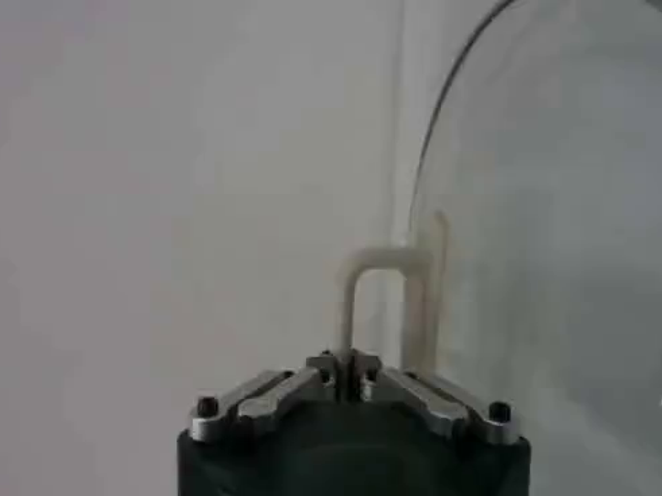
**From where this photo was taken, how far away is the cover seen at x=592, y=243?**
6.8 inches

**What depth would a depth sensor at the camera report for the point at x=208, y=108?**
20.3 inches

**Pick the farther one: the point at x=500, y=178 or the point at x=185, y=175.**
the point at x=185, y=175

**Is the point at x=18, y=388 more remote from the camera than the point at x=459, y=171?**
yes

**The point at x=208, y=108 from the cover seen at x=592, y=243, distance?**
17.8 inches

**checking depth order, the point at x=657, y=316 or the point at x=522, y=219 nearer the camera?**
the point at x=657, y=316

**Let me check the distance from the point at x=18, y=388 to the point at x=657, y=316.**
28.2 inches

